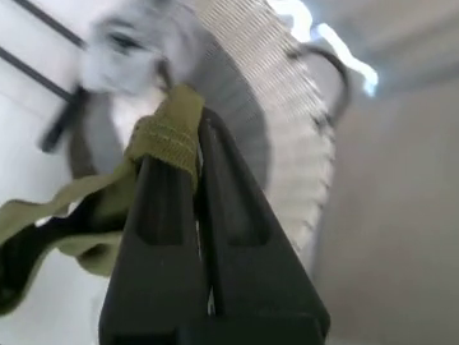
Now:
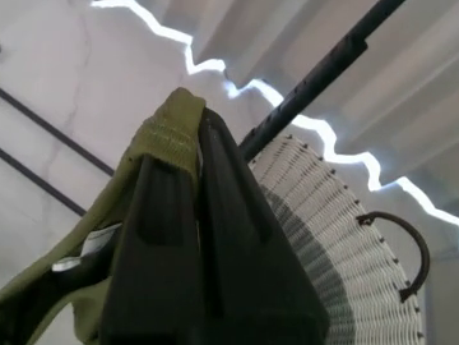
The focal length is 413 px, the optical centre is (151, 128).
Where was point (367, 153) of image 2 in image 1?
[297, 0]
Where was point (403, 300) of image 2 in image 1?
[320, 132]
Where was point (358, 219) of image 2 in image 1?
[289, 55]
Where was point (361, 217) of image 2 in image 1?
[292, 54]
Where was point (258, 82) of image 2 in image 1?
out of view
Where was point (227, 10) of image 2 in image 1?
out of view
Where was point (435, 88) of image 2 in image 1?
out of view
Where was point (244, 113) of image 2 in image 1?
out of view
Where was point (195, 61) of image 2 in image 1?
out of view
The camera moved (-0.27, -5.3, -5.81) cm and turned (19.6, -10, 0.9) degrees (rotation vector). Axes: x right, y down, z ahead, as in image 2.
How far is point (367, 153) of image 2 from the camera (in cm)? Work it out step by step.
Same point in image 1: (297, 0)
Lens distortion: small
Without the rotation = (297, 0) rotated by (-19.6, 10, -0.9) degrees = (374, 138)
Disparity in y = 138 - 153 = -15 px
Pixels from centre = 138 - 128 = 10 px
Depth = (focal length * move down - pixels from centre * move ahead) / disparity = (413 * (-5.3) - 10 * (-5.81)) / (-15) = (-2188.9 - (-58.1)) / (-15) = -2130.8 / (-15) = 142.1 cm
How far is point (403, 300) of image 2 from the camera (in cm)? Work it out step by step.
Same point in image 1: (320, 132)
Lens distortion: too large to triangulate
Estimated depth: about 66.2 cm
